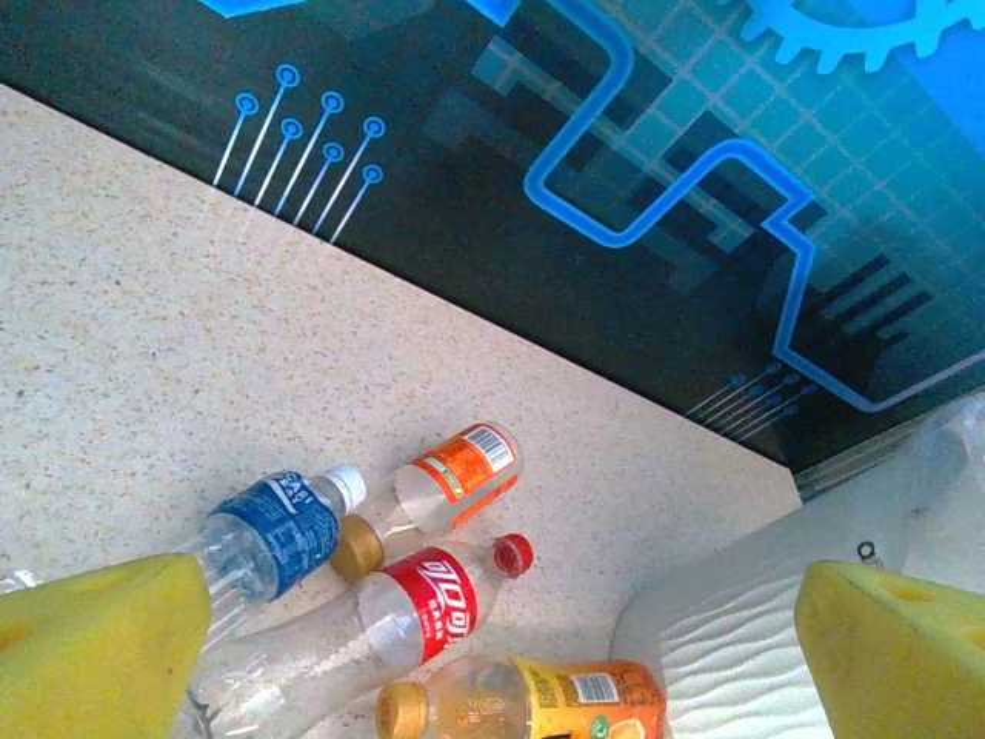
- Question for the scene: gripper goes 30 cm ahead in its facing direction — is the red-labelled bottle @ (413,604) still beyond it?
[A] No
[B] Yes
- A
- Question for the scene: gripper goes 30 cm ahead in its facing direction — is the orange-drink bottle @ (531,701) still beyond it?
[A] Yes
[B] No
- B
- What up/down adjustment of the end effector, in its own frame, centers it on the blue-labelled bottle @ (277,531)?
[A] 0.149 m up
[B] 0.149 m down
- B
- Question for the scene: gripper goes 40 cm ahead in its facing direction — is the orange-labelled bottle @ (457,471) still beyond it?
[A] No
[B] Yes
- A
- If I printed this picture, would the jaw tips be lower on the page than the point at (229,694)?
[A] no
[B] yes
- A
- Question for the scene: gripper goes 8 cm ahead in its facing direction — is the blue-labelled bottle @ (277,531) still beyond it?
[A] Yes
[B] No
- A
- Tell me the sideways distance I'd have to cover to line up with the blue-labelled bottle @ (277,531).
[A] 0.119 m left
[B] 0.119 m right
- A
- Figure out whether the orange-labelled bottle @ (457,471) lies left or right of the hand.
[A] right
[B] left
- B
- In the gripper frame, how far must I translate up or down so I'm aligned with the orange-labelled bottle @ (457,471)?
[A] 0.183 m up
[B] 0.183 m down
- B
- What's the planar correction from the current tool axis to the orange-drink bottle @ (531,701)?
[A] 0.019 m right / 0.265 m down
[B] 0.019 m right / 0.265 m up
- A
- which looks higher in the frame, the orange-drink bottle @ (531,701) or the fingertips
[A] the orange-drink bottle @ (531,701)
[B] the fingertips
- B
